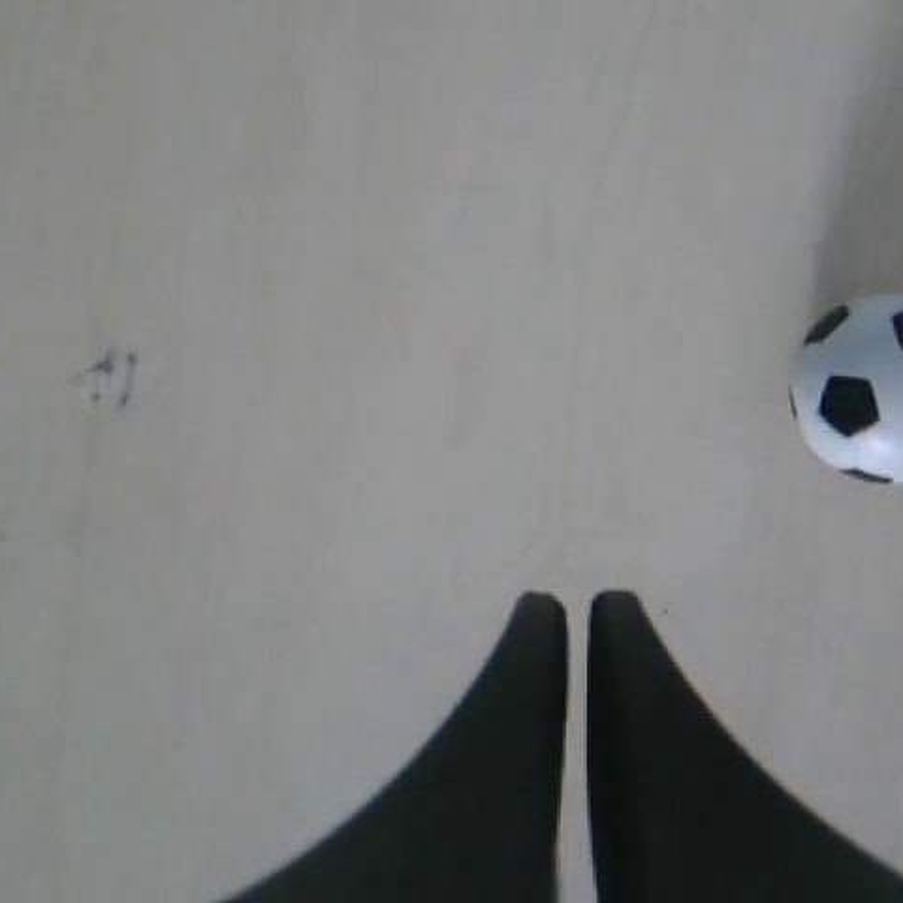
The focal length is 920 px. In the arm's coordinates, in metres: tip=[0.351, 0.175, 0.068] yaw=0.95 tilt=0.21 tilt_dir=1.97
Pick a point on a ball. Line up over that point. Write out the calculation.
Ball: pixel (890, 384)
Going straight down, the gripper lands at: (542, 507)
Error right in the image ≈ 0.056 m
Error up in the image ≈ 0.030 m
Image right, in the arm's axes = (cos(yaw), sin(yaw)) = (cos(0.95), sin(0.95)) = (0.582, 0.813)
Image up, in the arm's axes = (-sin(yaw), cos(yaw)) = (-0.813, 0.582)
Move = error right * image right + error up * image up = 0.056 * (0.582, 0.813) + 0.030 * (-0.813, 0.582) = (0.008, 0.063) m
Goal = tip + move = (0.351, 0.175) + (0.008, 0.063) = (0.359, 0.238) m
Distance to move = sqrt(0.008^2 + 0.063^2) = 0.064 m
Lined up before moving (within 0.02 m)? 0.064 >= 0.02, so no
